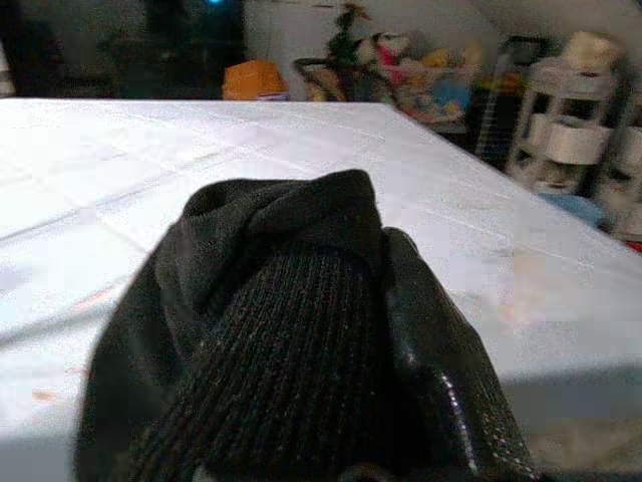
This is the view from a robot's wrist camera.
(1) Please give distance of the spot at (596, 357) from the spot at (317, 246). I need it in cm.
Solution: 22.0
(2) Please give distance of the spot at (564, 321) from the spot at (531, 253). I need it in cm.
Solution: 8.5
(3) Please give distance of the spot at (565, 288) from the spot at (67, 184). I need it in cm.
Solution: 43.0
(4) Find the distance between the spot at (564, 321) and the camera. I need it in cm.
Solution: 24.6
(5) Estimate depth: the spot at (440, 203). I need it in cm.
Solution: 39.7
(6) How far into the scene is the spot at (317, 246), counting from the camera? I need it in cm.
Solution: 7.5
